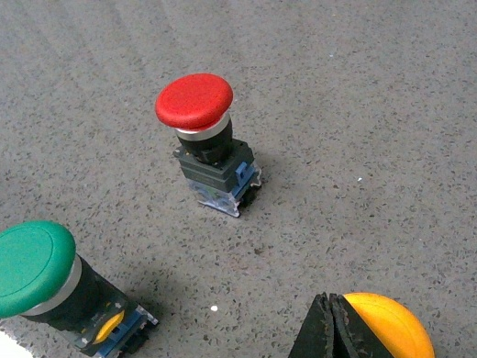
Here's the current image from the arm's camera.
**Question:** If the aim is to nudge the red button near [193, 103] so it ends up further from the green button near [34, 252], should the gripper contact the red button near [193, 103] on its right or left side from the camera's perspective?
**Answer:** left

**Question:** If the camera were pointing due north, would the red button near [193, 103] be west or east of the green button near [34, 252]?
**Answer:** east

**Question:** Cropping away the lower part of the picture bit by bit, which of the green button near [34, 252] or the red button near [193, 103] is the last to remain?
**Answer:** the red button

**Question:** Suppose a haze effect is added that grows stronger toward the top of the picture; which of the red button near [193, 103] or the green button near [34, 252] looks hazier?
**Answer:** the red button

